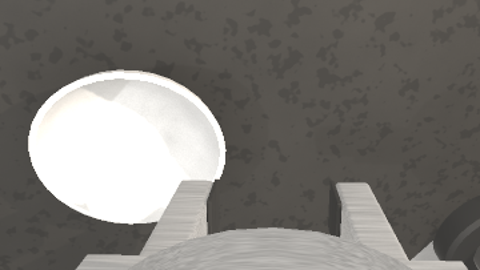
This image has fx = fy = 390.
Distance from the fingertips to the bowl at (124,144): 113 millimetres.
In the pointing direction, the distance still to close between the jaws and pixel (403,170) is 117 millimetres.
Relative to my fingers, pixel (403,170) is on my right.
